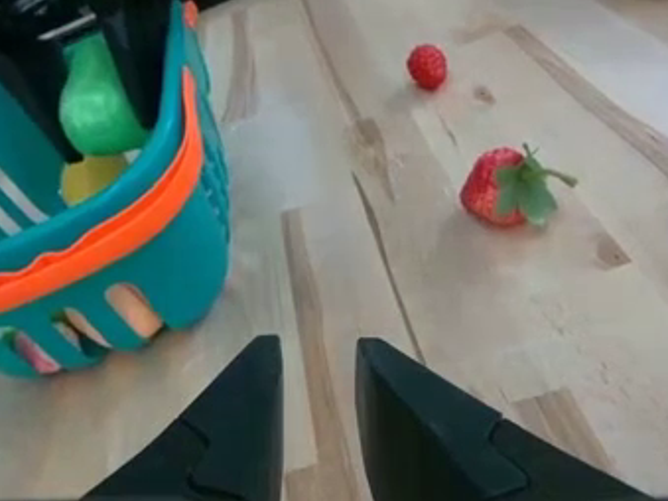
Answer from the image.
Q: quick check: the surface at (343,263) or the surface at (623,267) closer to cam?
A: surface at (623,267)
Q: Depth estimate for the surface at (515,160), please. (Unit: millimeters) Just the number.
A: 277
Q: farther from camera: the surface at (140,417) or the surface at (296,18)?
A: surface at (296,18)
